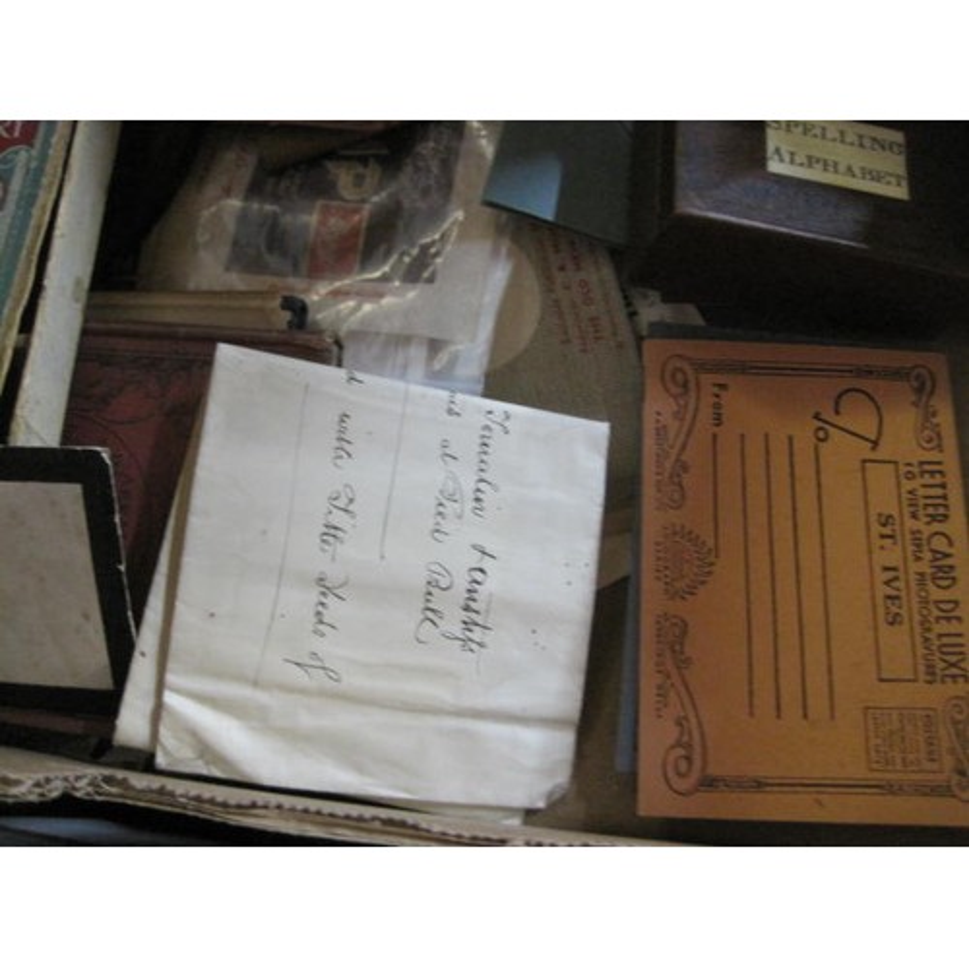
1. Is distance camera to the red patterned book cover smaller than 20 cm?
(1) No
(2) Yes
(1) No
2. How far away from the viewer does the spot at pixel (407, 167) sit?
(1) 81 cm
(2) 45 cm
(2) 45 cm
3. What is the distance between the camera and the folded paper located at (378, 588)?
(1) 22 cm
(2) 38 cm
(2) 38 cm
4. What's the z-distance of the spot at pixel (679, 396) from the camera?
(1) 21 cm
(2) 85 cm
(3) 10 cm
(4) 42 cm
(4) 42 cm
